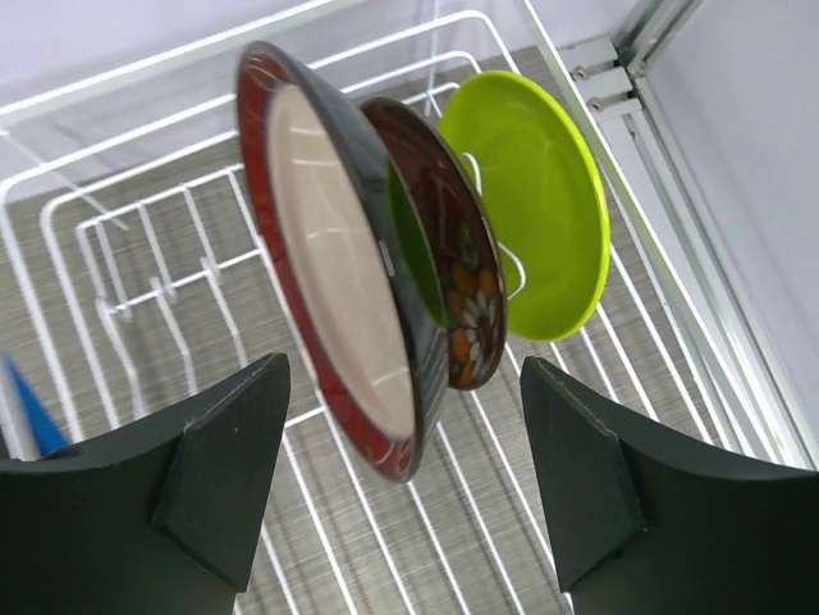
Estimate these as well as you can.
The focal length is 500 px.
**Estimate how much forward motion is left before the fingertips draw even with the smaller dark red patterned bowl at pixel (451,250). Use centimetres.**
8.7 cm.

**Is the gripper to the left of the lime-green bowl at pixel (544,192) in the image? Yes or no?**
Yes.

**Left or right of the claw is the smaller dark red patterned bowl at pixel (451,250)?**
Right.

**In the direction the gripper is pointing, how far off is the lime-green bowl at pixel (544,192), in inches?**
5.1 in.

